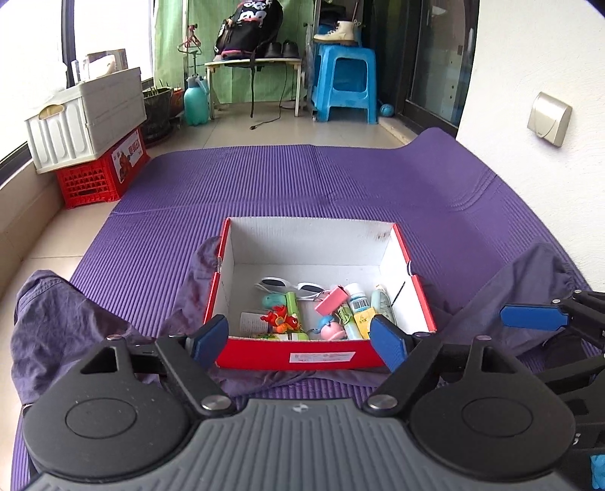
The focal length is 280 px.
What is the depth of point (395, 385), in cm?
6.6
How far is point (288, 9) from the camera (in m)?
1.185
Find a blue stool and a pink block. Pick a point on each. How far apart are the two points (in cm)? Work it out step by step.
Blue stool: pixel (346, 87), depth ≈ 135.6 cm
Pink block: pixel (332, 300), depth ≈ 42.4 cm
Offset in the image plane ≈ 99.6 cm
Depth offset = 135.6 - 42.4 = 93.2 cm
Total distance = √(offset in the image plane² + depth offset²) = √(99.6² + 93.2²) = 136.4 cm
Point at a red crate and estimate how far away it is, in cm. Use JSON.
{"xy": [94, 182], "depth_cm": 69.7}
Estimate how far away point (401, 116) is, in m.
1.373
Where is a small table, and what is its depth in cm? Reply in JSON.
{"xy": [281, 60], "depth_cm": 119.4}
